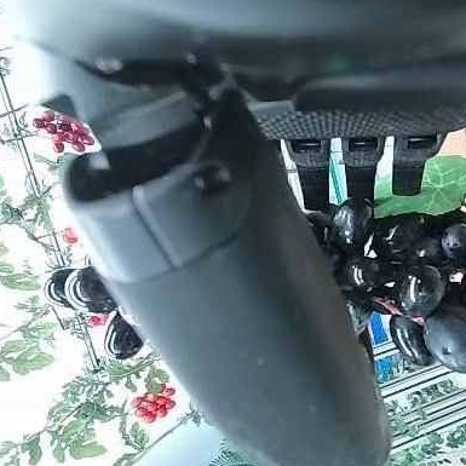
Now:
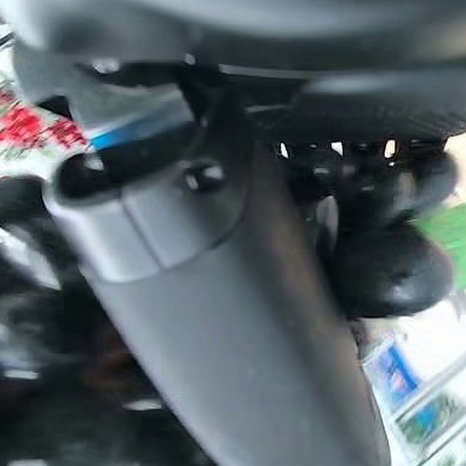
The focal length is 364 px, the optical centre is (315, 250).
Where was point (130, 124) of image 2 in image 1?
moved
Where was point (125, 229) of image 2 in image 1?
moved
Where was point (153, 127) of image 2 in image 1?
moved
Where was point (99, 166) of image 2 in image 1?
on the gripper
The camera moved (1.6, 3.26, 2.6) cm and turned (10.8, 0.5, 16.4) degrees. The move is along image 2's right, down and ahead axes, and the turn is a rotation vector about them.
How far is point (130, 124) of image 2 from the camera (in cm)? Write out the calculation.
In image 1: it moved, so can't triangulate
Estimated depth ≈ 5.3 cm
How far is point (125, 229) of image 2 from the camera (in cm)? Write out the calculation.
In image 1: it moved, so can't triangulate
Estimated depth ≈ 5.3 cm
